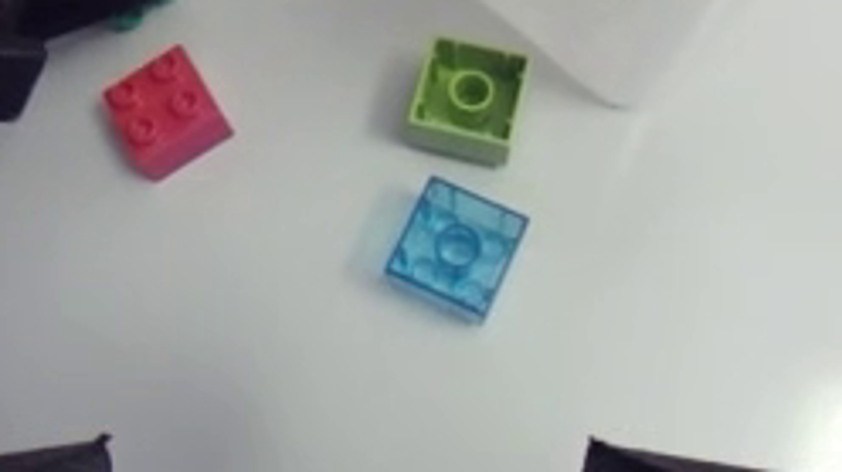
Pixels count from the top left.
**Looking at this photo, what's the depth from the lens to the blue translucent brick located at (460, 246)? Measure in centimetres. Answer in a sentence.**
In camera coordinates, the blue translucent brick located at (460, 246) has a depth of 22.0 cm.

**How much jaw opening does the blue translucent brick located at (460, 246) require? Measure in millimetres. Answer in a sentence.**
To grasp the blue translucent brick located at (460, 246), the gripper must open about 32 mm.

